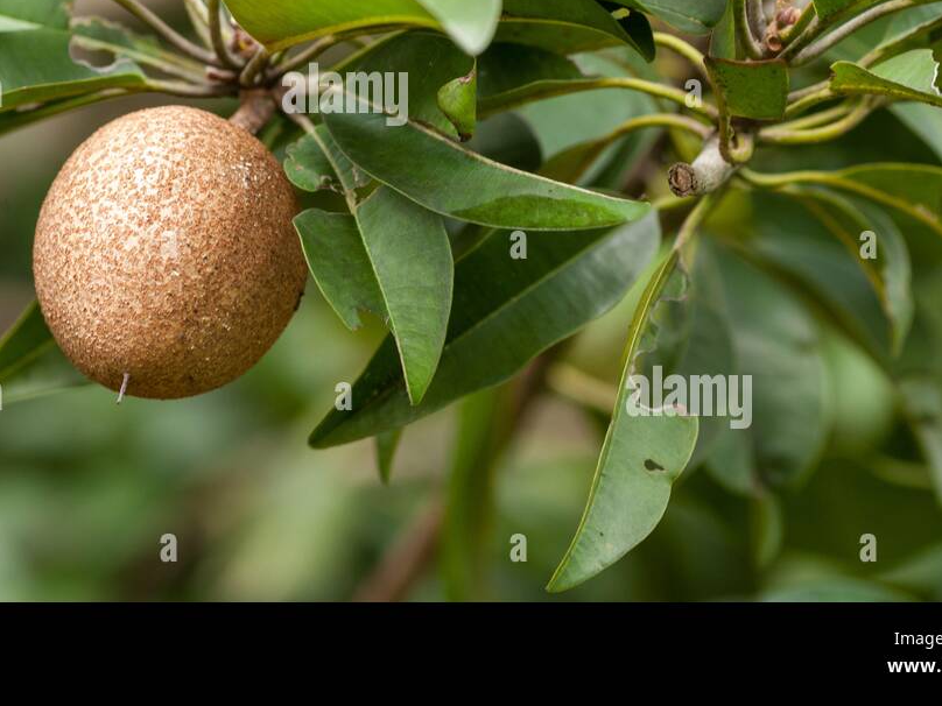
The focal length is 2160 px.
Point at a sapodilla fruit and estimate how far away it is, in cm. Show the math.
Position in the image: (168, 252)
Edge pixels: (143, 394), (192, 110)
Size in the image = sqrt((192 - 143)**2 + (394 - 110)**2) = 288 px
Real size ~ 6.4 cm
Depth = focal length * real size / size in the image = 2160 * 6.4 / 288 = 48.0 cm
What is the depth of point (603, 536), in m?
0.46
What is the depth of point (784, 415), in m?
0.66
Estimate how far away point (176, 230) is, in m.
0.47
